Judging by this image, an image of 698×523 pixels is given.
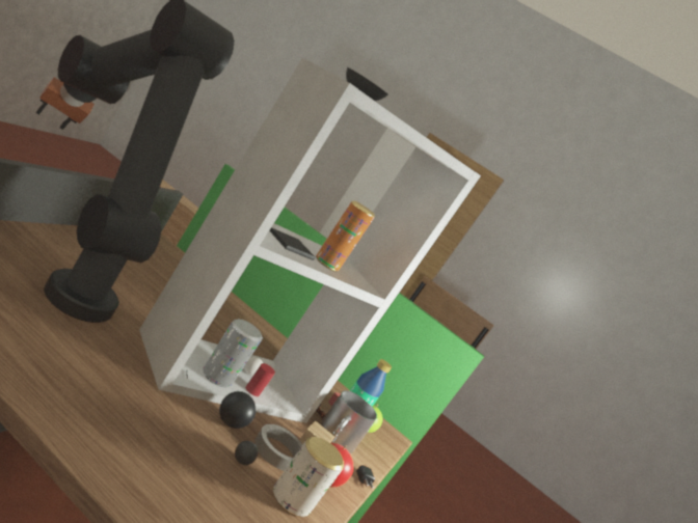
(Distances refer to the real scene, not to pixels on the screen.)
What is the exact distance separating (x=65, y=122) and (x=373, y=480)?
107.3 centimetres

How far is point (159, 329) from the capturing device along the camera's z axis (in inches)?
44.83

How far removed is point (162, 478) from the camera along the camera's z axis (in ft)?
2.858

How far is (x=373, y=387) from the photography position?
52.09 inches

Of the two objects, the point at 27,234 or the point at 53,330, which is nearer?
the point at 53,330

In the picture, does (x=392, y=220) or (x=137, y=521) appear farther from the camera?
(x=392, y=220)

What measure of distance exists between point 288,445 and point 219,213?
45.8 cm

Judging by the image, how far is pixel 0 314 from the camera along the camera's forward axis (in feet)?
3.203

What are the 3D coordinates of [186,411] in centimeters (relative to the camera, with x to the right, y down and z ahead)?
(-28.6, 26.4, 105.5)

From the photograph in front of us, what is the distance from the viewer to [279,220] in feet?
5.952

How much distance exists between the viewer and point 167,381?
1061 mm

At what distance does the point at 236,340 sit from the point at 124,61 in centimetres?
58.9

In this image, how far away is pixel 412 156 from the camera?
129.4cm

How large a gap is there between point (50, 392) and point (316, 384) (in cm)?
54.2

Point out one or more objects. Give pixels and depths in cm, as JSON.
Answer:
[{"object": "mug", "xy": [348, 420], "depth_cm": 121.9}, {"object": "ball", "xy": [246, 452], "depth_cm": 99.9}, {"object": "tile", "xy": [292, 244], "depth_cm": 112.4}]

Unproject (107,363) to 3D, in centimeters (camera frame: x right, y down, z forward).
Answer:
(-42.0, 17.8, 103.7)

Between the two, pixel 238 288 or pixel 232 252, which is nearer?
pixel 232 252

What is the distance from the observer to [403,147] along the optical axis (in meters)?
2.835
